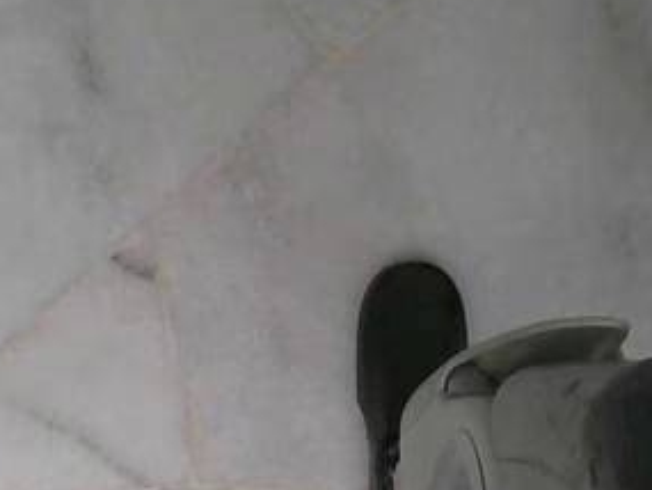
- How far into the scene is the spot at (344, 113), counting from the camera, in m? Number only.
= 0.587
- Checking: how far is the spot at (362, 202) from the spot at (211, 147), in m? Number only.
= 0.099
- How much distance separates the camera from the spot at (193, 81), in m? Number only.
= 0.586
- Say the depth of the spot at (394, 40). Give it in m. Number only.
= 0.586
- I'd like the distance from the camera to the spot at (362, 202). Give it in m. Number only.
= 0.588
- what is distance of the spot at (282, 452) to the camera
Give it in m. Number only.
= 0.590
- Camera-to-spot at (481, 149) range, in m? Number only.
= 0.589
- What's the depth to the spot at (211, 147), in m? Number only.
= 0.587
